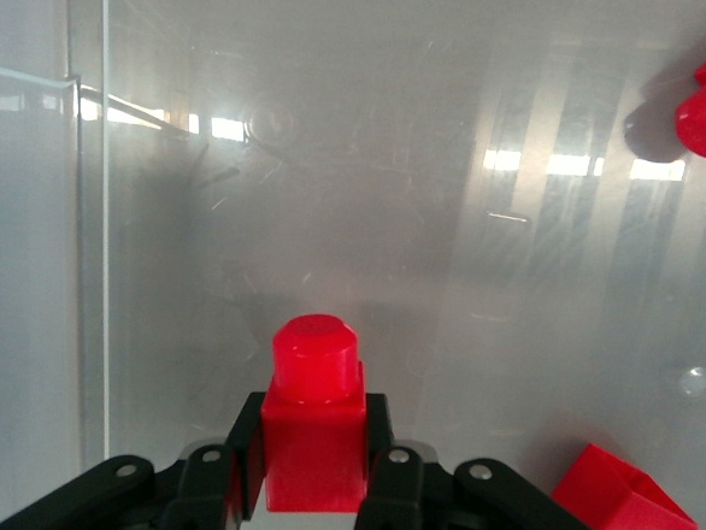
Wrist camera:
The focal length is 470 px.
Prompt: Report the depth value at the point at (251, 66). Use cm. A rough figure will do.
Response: 17

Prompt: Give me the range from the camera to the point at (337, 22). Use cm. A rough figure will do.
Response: 17

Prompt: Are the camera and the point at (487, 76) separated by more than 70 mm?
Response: Yep.

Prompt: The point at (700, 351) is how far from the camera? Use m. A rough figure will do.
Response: 0.19

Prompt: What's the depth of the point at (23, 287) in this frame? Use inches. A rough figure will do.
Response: 8

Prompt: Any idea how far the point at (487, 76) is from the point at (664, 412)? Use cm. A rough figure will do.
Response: 16

